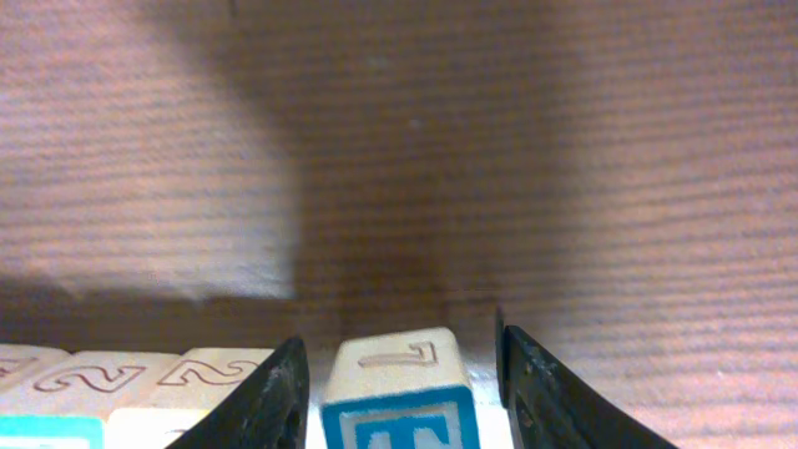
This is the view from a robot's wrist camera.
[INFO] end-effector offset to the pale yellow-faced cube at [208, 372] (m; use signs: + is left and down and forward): 0.044, 0.001, 0.000
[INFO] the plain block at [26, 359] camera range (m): 0.101
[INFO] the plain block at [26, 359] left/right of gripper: left
